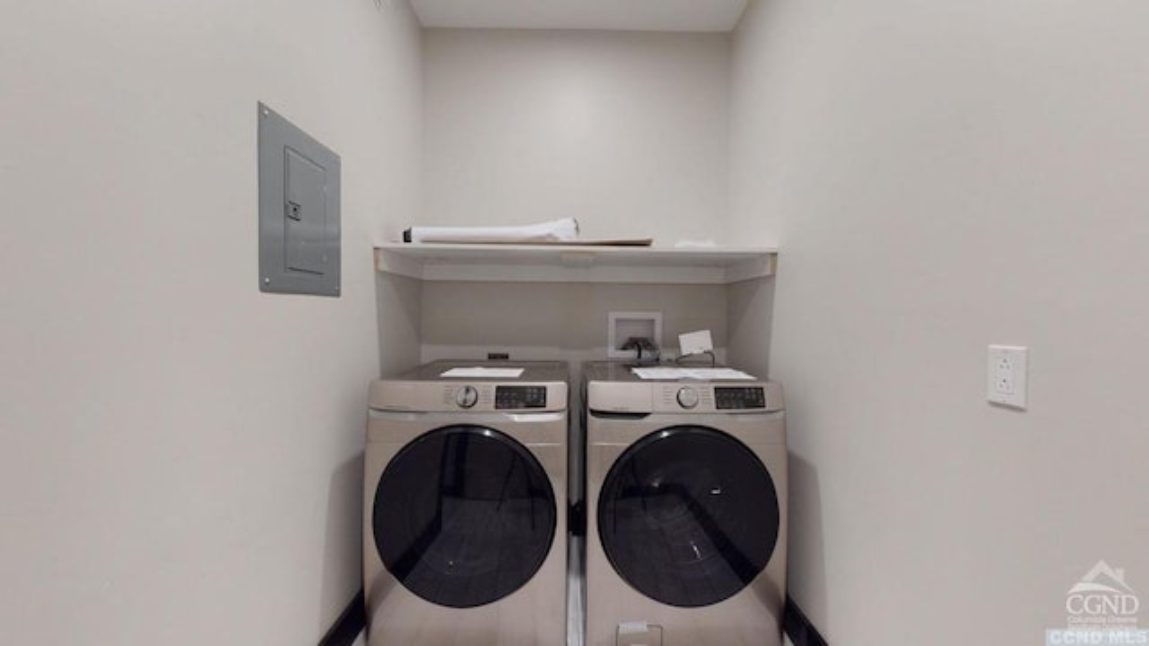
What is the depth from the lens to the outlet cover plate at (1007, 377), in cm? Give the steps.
Edge pixels: (1007, 344), (1006, 407)
Actual span parallel to the image plane ≈ 10.3 cm
Apparent span = √((1007 - 1006)² + (407 - 344)²) = 63 px
Focal length ≈ 460 px
Depth = focal length × actual span / apparent span = 460 × 10.3 / 63 = 75.2 cm
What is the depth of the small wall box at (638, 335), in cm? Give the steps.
Edge pixels: (607, 335), (662, 335)
Actual span parallel to the image plane ≈ 25.0 cm
Apparent span = 662 - 607 = 55 px
Depth = focal length × actual span / apparent span = 460 × 25.0 / 55 = 209.1 cm
